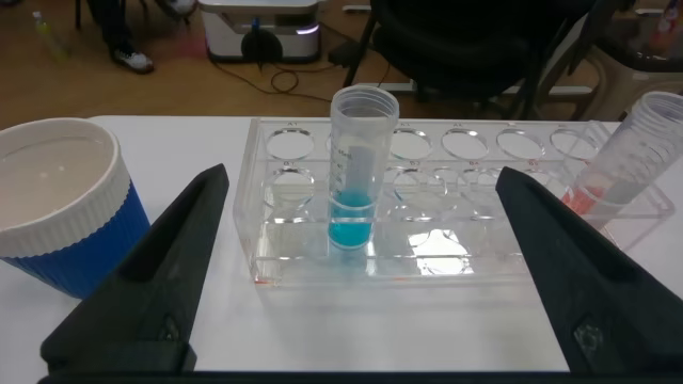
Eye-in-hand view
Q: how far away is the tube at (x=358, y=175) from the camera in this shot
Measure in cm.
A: 16.6 cm.
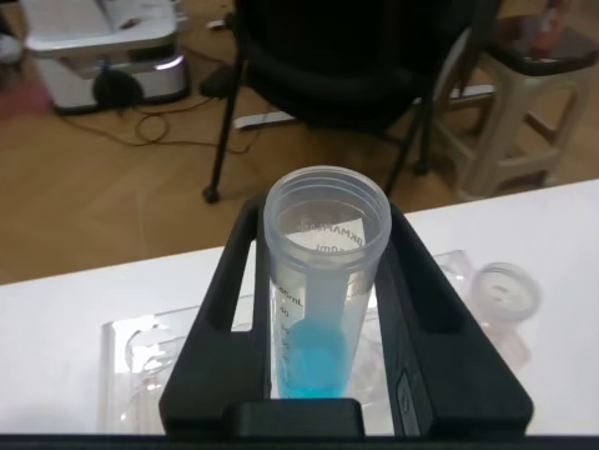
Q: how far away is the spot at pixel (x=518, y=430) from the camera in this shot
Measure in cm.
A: 7.9 cm.
